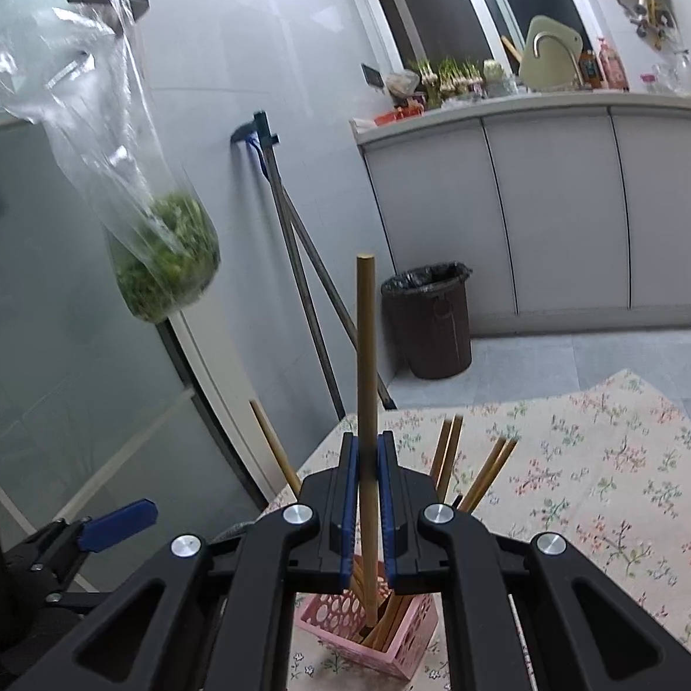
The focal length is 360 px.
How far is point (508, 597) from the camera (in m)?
0.051
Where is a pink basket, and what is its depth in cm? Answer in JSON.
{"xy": [331, 617], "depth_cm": 22.5}
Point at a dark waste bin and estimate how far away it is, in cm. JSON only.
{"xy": [425, 300], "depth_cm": 97.0}
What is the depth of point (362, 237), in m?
1.044
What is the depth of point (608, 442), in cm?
35.5
